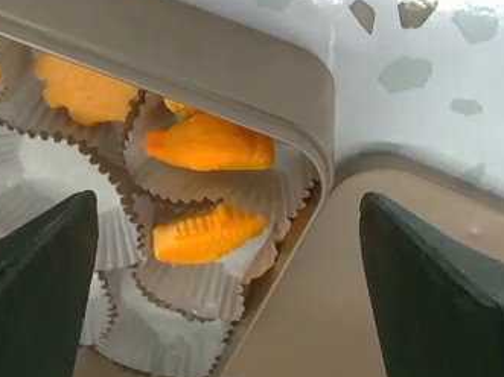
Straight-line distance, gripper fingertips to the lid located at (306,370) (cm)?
21.4
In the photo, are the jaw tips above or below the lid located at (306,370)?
above
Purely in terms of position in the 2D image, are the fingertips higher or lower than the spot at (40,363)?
higher
